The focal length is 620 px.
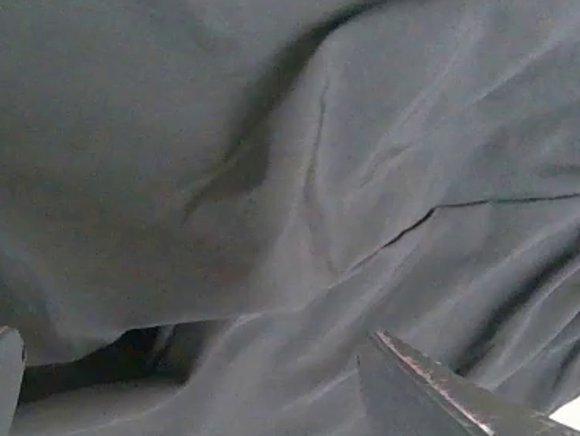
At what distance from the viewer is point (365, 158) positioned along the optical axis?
0.256 meters

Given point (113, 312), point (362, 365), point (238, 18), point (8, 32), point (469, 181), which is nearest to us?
point (362, 365)

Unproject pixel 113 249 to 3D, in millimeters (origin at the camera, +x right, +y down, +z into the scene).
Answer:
(-67, 12, 228)

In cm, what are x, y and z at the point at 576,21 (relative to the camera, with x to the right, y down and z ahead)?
(11.0, -7.6, 26.3)

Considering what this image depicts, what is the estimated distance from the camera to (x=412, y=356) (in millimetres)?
123

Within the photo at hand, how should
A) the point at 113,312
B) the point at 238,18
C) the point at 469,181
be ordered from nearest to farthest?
the point at 238,18 < the point at 113,312 < the point at 469,181

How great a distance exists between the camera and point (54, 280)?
0.722ft

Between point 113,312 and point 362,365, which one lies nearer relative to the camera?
point 362,365

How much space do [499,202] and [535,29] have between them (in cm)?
8.0

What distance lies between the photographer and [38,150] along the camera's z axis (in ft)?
0.649

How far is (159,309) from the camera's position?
0.803ft

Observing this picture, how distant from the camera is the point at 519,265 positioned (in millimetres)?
337

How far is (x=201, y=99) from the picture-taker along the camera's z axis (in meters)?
0.213

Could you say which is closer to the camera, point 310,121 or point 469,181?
point 310,121

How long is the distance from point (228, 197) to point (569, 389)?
31.7 centimetres

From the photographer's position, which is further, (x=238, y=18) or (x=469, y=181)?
(x=469, y=181)

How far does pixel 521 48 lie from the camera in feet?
0.849

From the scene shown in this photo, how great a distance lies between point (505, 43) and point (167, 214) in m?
0.145

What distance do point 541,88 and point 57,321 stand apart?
0.719 ft

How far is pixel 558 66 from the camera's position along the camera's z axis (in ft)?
0.894

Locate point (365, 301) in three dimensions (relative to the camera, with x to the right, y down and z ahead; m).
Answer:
(0.036, 0.041, 0.304)

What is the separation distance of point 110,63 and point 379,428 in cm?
13.5

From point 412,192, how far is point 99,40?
5.84 inches
